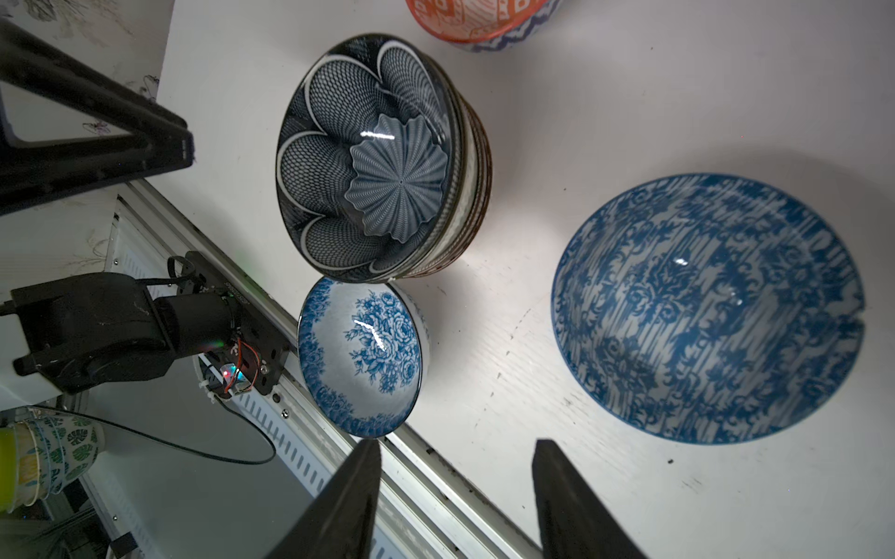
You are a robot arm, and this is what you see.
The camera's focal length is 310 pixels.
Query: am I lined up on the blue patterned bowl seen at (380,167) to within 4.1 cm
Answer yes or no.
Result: No
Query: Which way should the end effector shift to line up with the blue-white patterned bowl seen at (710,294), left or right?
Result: Right
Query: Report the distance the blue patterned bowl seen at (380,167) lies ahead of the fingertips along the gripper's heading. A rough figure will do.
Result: 15 cm
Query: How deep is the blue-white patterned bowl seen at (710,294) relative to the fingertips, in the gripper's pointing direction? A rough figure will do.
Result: 9 cm
